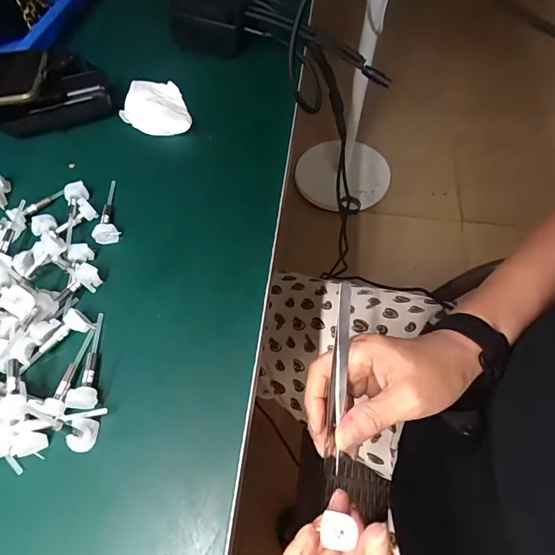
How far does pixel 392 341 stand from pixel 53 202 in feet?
0.980

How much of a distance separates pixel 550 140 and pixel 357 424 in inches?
43.00

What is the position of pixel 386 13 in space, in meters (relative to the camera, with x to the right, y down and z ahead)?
(0.174, -0.425, 0.647)

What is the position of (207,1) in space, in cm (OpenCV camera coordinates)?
(-10.0, -39.3, 55.6)

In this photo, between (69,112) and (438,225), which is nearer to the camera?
(69,112)

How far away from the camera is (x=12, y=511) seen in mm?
225

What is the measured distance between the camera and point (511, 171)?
1095 millimetres

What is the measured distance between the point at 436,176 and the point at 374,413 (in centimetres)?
105.3

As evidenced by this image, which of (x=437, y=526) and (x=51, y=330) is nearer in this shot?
(x=51, y=330)

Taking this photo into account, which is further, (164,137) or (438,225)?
(438,225)

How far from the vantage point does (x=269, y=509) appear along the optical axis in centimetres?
84.0

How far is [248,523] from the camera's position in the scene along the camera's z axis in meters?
0.824

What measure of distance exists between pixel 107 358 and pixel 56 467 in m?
0.071

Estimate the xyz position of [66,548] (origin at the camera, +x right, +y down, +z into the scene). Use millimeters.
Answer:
(-119, 152, 218)

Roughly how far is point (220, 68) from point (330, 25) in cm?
54.2

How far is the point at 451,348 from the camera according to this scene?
30.4 cm

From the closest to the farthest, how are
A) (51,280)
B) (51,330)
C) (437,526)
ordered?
1. (51,330)
2. (51,280)
3. (437,526)

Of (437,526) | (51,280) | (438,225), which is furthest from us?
(438,225)

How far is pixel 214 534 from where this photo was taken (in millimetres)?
216

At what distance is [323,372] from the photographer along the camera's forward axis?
0.944 feet

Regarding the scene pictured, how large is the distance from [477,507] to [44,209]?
1.398ft

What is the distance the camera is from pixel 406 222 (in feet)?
3.723

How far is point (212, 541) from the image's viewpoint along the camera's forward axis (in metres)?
0.215
